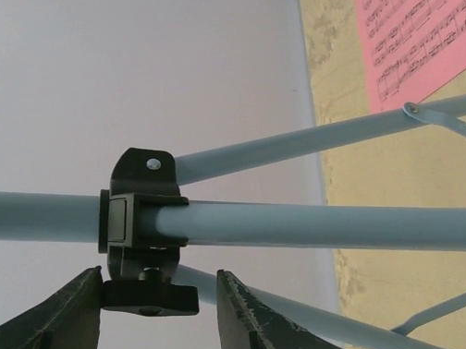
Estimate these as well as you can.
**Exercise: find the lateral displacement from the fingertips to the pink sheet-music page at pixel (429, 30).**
26.2cm to the right.

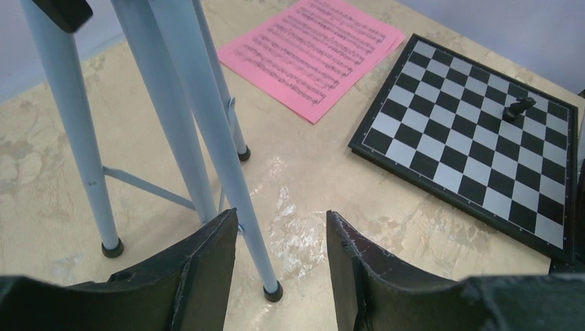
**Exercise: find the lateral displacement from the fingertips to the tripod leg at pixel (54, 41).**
9.3cm to the left.

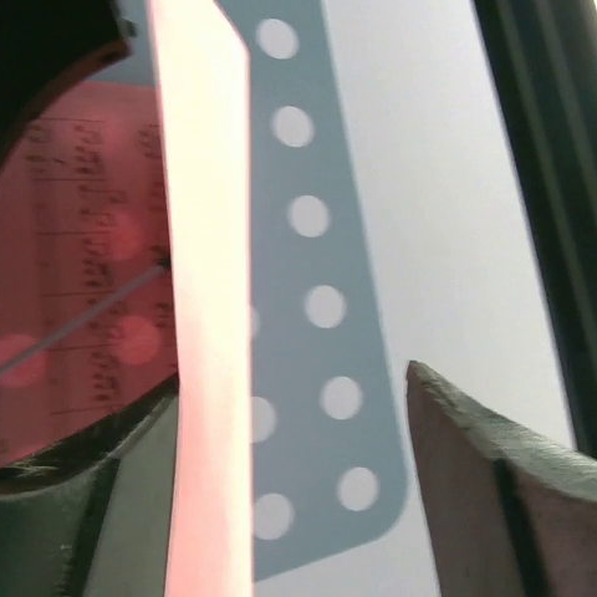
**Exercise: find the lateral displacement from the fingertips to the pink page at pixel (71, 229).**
9.2cm to the left.

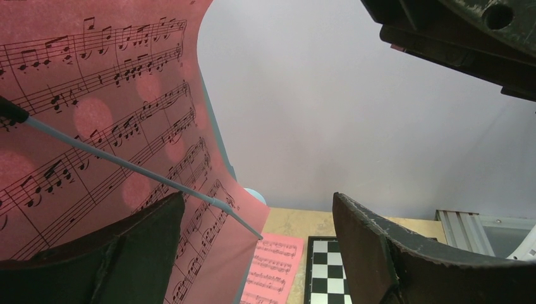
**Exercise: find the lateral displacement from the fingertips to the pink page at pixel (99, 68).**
7.3cm to the left.

